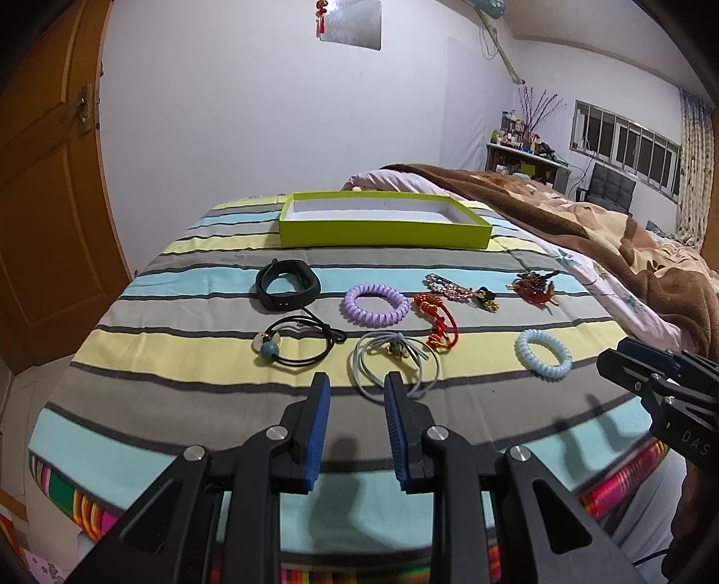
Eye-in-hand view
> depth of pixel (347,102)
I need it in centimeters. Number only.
117.9
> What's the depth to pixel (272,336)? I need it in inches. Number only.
7.7
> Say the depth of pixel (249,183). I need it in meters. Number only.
1.163
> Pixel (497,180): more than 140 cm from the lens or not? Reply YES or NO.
NO
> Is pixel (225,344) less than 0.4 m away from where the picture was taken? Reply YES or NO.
YES
